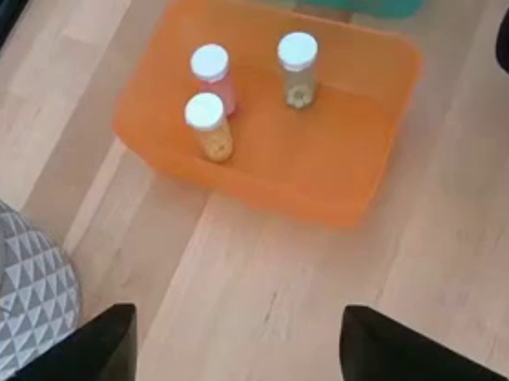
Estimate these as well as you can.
How much does the orange bin measure along its longest side?
A) 32.6 centimeters
B) 11.5 centimeters
C) 54.9 centimeters
D) 19.3 centimeters
D)
How far from the camera would you say the orange bin is?
A) 44.3 centimeters
B) 29.9 centimeters
C) 20.2 centimeters
D) 13.6 centimeters
A)
the orange bin, width
A) 1.4 centimeters
B) 6.2 centimeters
C) 13.3 centimeters
D) 2.9 centimeters
C)
I need the actual distance from the round white cap at x=208, y=59 to the orange bin at x=301, y=170, not the on-screen one.
A) 10.7 centimeters
B) 5.0 centimeters
C) 23.0 centimeters
A)
Quick one: depth of the round white cap at x=208, y=59?
A) 78.7 centimeters
B) 41.7 centimeters
B)
